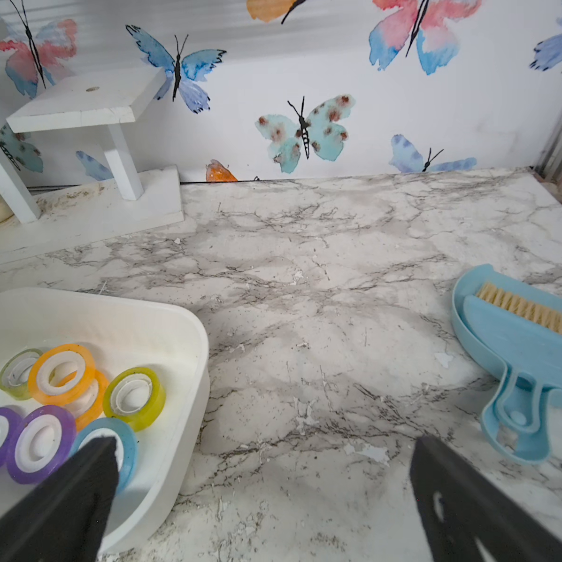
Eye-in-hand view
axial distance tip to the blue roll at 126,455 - 9cm
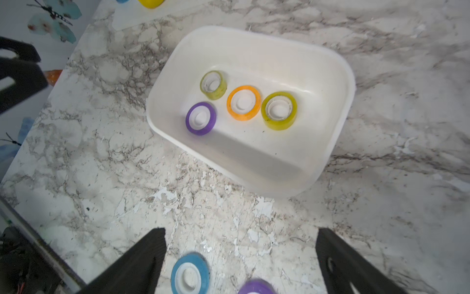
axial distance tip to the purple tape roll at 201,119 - 20cm
